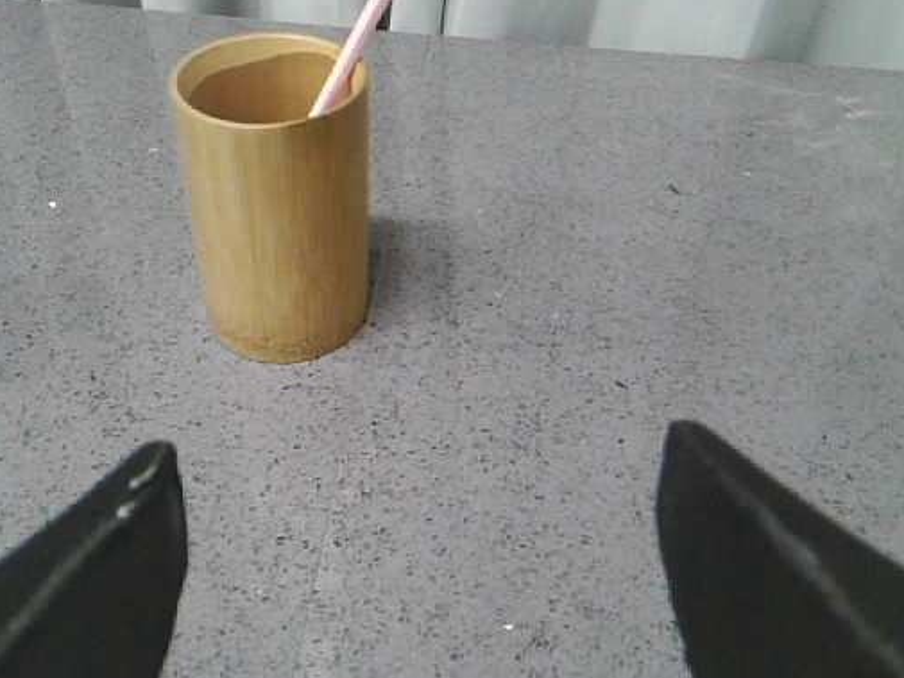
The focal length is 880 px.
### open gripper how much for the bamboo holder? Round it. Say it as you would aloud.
Seven centimetres.

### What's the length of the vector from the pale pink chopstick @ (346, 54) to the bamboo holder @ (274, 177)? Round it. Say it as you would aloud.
Six centimetres.

